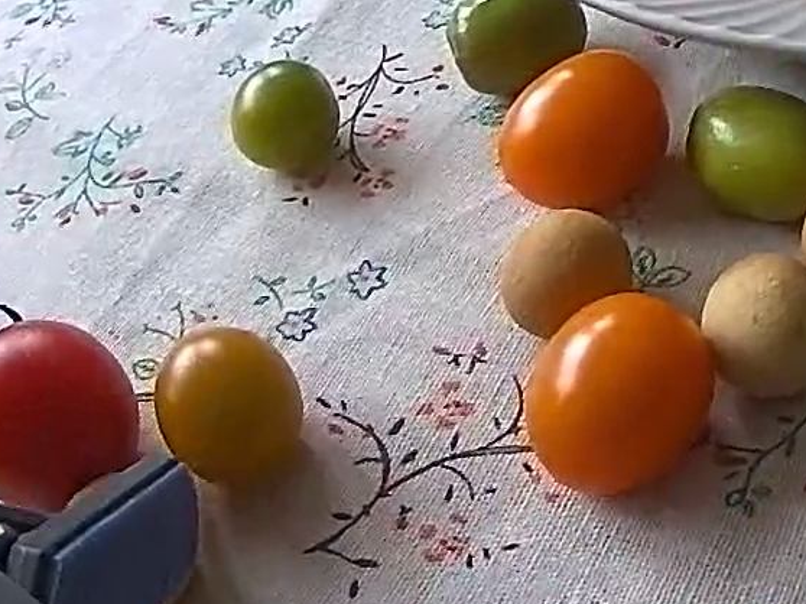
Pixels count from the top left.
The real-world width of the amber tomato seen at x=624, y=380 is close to 3.5 cm.
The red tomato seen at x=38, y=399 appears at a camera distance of 18.4 cm.
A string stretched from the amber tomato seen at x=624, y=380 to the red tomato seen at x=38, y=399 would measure 10.7 cm.
